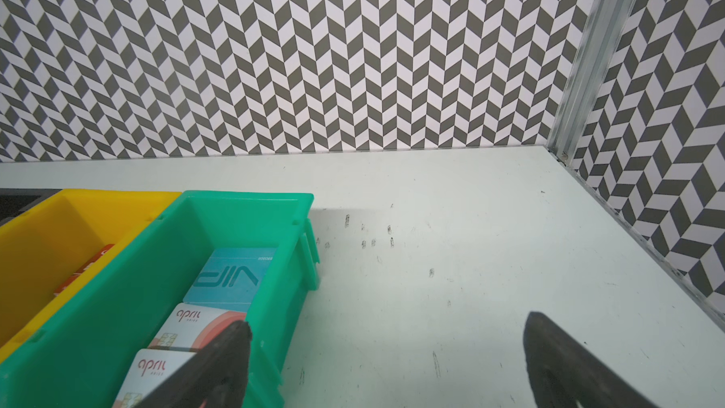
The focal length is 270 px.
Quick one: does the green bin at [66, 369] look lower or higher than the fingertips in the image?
Lower
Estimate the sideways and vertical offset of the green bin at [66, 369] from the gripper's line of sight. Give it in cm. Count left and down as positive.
(16.2, 6.3)
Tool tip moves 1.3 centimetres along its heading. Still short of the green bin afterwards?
Yes
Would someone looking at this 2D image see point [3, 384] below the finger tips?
Yes
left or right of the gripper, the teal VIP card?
left
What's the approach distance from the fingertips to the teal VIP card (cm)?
10.7
